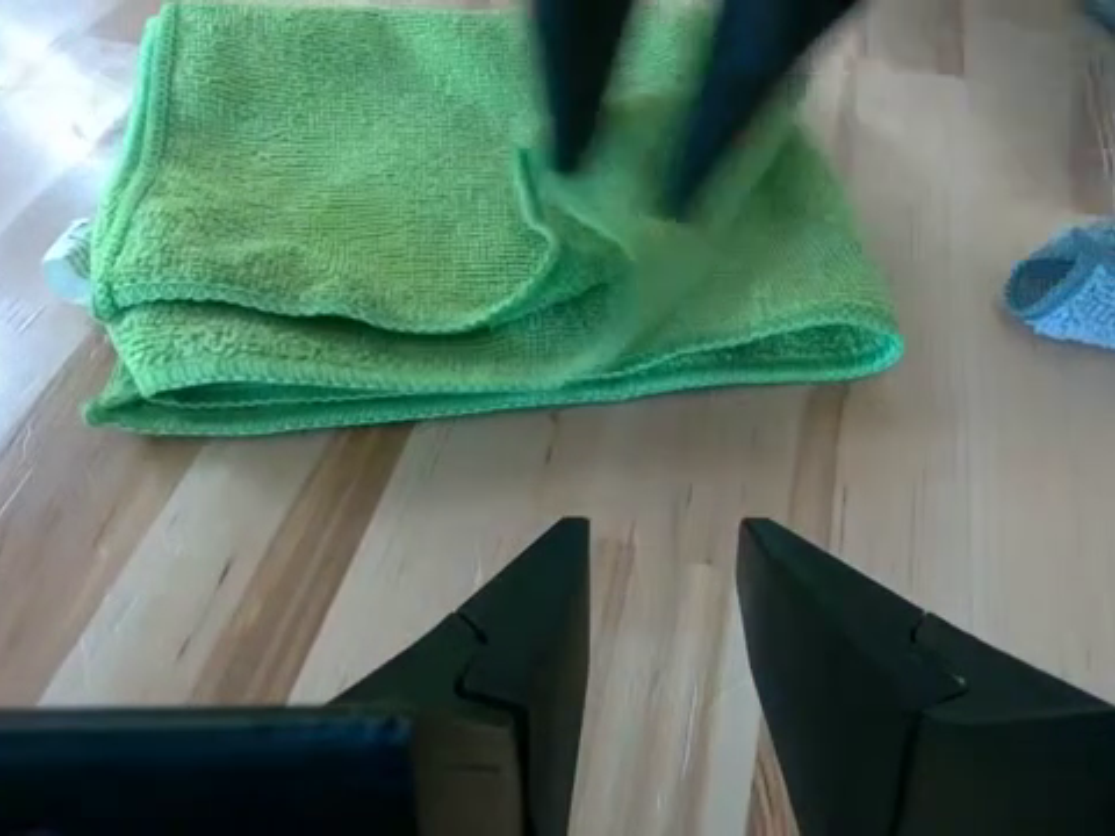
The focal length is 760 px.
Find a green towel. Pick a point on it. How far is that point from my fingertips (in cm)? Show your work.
Where the fingertips would meet: pixel (676, 556), depth ~ 11.0 cm
Green towel: pixel (361, 275), depth ~ 16.7 cm
Ahead = object depth - fingertip depth = 16.7 - 11.0 = 5.7 cm
Right of the fingertips ~ -6.5 cm
Down from the fingertips ~ -5.2 cm
Distance = sqrt(ahead**2 + right**2 + down**2) = sqrt(5.7**2 + (-6.5)**2 + (-5.2)**2) = 10.1 cm
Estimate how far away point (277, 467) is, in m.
0.17
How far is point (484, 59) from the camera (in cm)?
19.7
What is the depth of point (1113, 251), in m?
0.18
